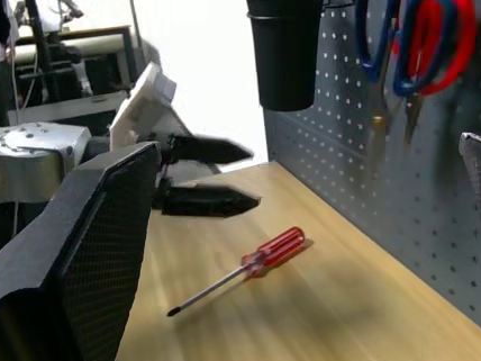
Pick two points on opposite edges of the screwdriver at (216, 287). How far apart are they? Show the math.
Real span ~ 17.4 cm
Opposite edges: (168, 316), (304, 235)
Span in the image = sqrt((304 - 168)**2 + (316 - 235)**2) = 158 px
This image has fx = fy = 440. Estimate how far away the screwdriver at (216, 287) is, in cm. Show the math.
Distance from the camera = focal length * real span / span in the image = 440 * 17.4 / 158 = 48.5 cm
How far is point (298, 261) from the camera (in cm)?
50.6
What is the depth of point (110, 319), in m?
0.072
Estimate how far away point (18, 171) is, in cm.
33.3
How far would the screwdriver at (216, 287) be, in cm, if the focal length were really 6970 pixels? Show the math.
Distance from the camera = focal length * real span / span in the image = 6970 * 17.4 / 158 = 767.6 cm
